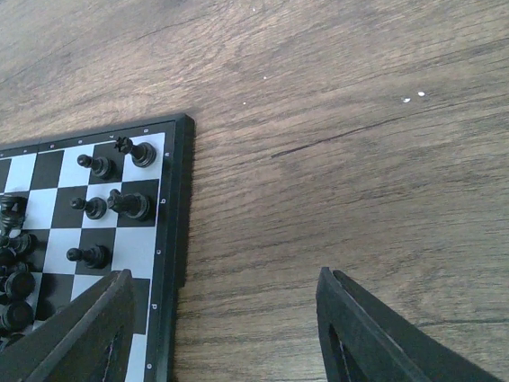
forward TCP travel left to the black pawn @ [144, 153] = 14.2 centimetres
L/R of the small checkered board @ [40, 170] w.r.t. gripper = Left
the small checkered board approach depth from the jaw tips = 18.4 centimetres
